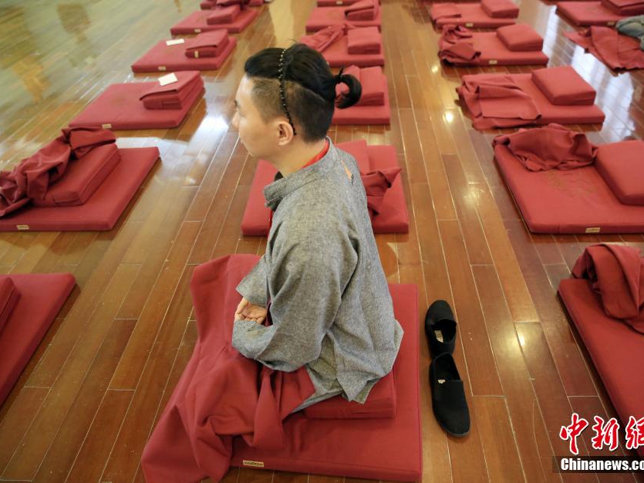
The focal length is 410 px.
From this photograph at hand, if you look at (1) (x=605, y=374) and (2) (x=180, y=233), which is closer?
(1) (x=605, y=374)

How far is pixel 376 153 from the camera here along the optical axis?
3.30 metres

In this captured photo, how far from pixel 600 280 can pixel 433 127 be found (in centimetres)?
214

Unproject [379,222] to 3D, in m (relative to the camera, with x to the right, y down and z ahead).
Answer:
(0.38, -0.12, 2.71)

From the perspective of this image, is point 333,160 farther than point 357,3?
No

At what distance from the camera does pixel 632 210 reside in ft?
8.69

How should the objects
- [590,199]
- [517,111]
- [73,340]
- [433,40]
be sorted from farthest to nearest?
[433,40] > [517,111] > [590,199] > [73,340]

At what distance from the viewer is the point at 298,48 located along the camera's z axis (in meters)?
1.19

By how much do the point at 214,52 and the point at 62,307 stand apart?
383cm

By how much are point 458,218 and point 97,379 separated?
7.64 ft

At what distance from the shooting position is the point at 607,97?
400cm

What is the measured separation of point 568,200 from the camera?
276 cm

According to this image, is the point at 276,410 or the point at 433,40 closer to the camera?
the point at 276,410

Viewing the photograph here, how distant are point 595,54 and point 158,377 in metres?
5.59

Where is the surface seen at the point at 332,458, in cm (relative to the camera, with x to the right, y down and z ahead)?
(4, 85, 162)

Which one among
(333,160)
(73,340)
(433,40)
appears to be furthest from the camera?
(433,40)

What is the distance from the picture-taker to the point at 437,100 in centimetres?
416

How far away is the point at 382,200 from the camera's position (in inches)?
107

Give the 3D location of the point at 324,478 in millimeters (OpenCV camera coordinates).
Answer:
(10, 952, 1661)

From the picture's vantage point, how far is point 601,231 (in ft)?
8.54

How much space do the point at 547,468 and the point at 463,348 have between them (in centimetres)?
60

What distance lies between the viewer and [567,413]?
5.87 ft

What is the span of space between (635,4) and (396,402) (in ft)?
21.0
